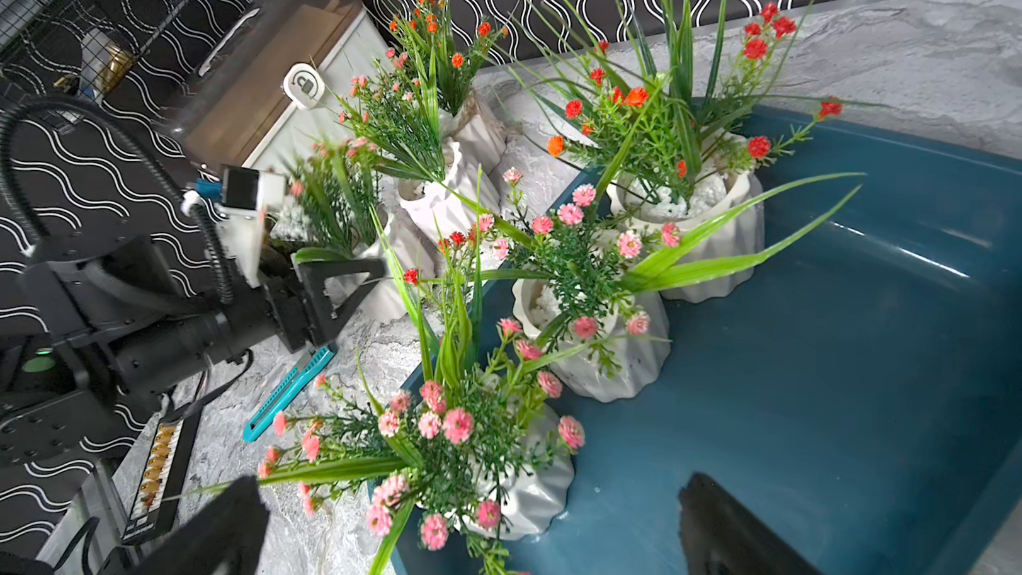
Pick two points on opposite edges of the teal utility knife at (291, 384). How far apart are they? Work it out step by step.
Real size ≈ 14.3 cm
Opposite edges: (243, 436), (330, 343)
Size in the image = sqrt((330 - 243)^2 + (436 - 343)^2) = 127 px
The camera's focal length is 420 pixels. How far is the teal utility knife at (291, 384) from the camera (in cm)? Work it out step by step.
Distance from the camera = focal length * real size / size in the image = 420 * 14.3 / 127 = 47.3 cm
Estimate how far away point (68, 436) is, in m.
0.294
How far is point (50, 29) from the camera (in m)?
0.578
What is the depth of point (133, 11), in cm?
63.2
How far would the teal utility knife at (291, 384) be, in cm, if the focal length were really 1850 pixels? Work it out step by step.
Distance from the camera = focal length * real size / size in the image = 1850 * 14.3 / 127 = 208.3 cm
